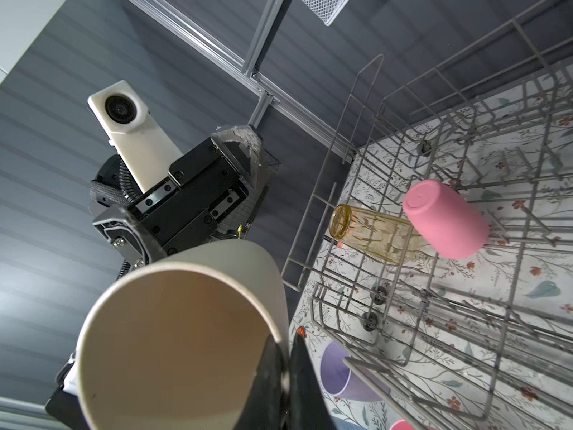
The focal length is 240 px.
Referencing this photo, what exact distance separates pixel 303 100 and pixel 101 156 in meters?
0.62

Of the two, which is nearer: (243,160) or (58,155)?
(243,160)

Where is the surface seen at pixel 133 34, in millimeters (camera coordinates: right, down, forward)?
(-438, -483, 675)

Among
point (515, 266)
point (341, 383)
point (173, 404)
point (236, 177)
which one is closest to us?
point (173, 404)

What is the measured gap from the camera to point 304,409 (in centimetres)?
6.2

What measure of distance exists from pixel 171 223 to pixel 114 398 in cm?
13.3

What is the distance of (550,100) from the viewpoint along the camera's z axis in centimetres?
38.7

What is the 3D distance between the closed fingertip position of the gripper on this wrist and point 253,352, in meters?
0.06

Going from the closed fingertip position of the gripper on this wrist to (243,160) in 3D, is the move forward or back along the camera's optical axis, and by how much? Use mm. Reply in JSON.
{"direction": "forward", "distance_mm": 115}

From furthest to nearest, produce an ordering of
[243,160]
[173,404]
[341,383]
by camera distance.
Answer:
[341,383], [243,160], [173,404]

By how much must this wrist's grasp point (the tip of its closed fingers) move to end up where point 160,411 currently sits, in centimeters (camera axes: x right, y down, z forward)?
(-5.1, 2.8, 0.6)

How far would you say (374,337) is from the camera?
1.600ft

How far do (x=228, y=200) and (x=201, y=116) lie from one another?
0.62 m

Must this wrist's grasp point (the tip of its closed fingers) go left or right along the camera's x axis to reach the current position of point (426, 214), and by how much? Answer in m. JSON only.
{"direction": "right", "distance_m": 0.193}

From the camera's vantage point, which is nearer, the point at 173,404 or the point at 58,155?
the point at 173,404

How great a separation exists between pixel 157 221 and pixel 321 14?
1.337 feet

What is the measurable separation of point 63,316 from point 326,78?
91.8cm

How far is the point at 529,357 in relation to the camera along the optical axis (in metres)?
0.29

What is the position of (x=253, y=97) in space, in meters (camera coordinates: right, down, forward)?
(-0.112, -0.375, 0.810)

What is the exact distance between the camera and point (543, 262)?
0.32 metres

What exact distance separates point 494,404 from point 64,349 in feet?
2.90

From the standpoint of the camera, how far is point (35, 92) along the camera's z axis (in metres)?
0.59

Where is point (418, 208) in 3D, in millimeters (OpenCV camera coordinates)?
(184, -9, 337)

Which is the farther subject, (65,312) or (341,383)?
(65,312)

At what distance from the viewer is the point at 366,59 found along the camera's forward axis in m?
0.58

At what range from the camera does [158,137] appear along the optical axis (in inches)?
8.56

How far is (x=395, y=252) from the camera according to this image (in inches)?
16.65
